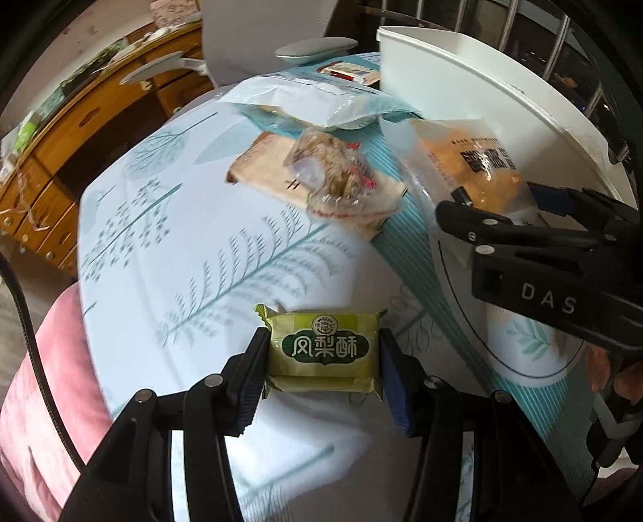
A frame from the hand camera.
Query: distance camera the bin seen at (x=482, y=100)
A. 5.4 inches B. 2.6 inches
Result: A.
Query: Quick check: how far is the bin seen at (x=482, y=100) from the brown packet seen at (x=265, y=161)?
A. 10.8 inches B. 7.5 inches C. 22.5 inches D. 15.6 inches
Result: B.
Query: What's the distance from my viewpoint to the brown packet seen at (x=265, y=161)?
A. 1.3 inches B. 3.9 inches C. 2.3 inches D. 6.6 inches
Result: D.
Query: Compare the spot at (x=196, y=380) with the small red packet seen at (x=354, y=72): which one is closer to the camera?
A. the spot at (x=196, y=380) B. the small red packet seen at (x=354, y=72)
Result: A.
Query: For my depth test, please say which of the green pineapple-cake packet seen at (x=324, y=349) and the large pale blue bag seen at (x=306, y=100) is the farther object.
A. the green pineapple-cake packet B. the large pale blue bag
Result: B.
